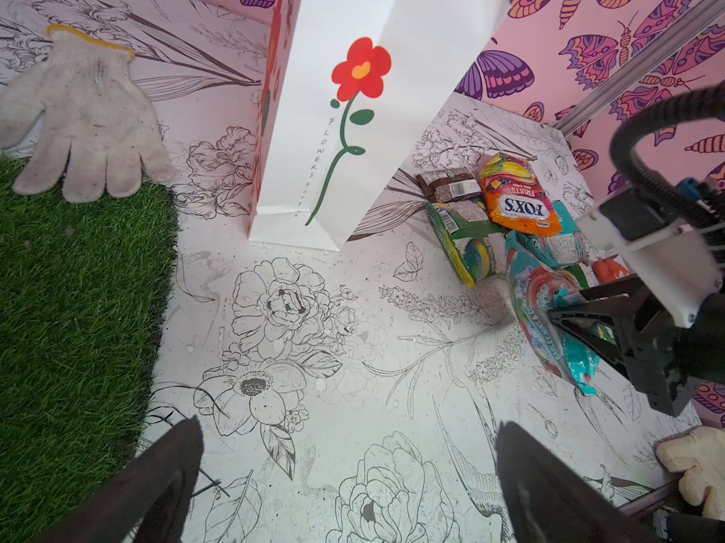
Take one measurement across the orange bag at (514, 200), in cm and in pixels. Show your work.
Physical size ≈ 14.5 cm
Opposite edges: (491, 159), (534, 235)
Apparent size = √((534 − 491)² + (235 − 159)²) = 87 px
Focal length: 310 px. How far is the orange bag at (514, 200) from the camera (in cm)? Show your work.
Distance from the camera = focal length × physical size ÷ apparent size = 310 × 14.5 ÷ 87 = 51.7 cm
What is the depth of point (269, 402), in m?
0.288
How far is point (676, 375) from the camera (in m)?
0.212
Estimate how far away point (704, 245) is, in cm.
18.8
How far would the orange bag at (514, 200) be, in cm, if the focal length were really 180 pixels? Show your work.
Distance from the camera = focal length × physical size ÷ apparent size = 180 × 14.5 ÷ 87 = 30.0 cm
